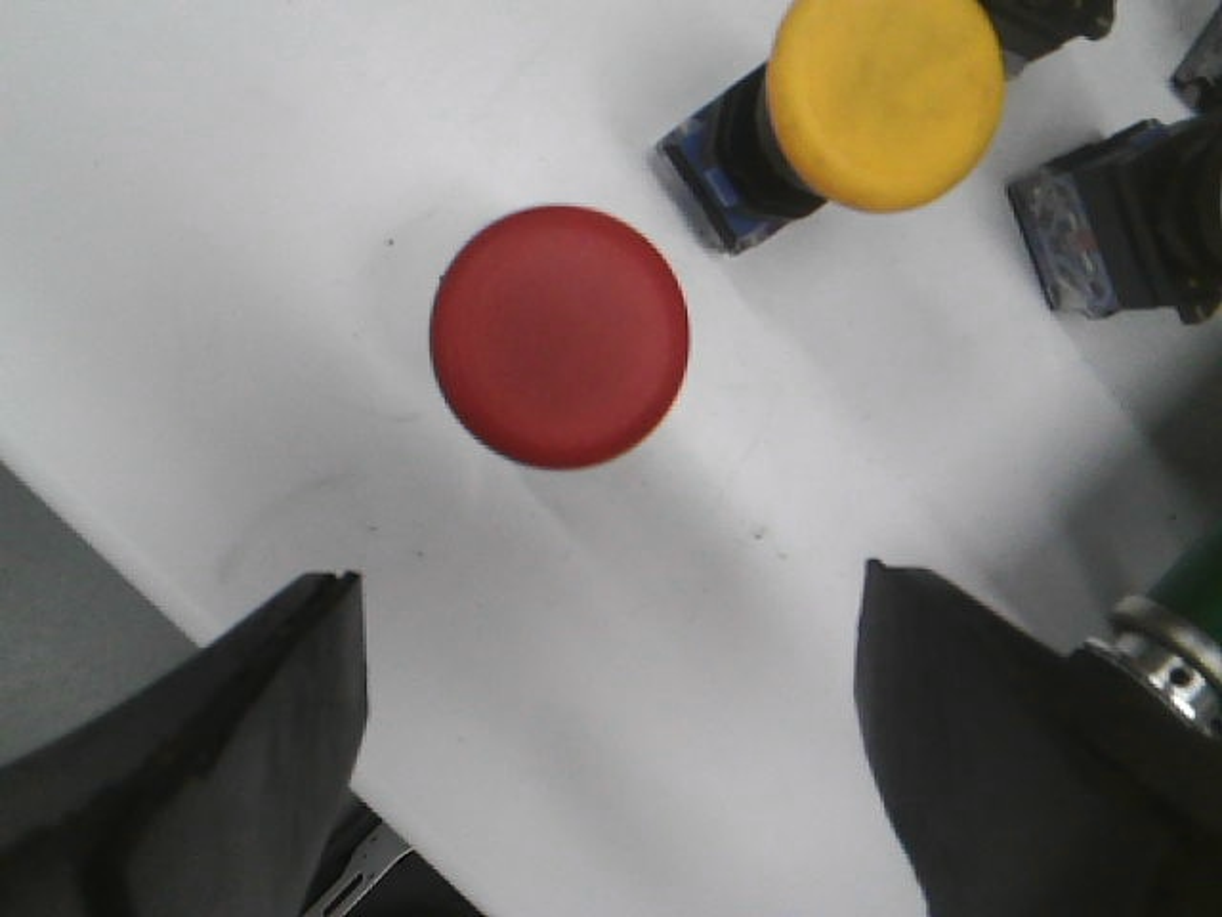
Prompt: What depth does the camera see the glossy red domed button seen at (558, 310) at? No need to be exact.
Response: 14 cm.

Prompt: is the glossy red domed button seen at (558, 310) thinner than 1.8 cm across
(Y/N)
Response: N.

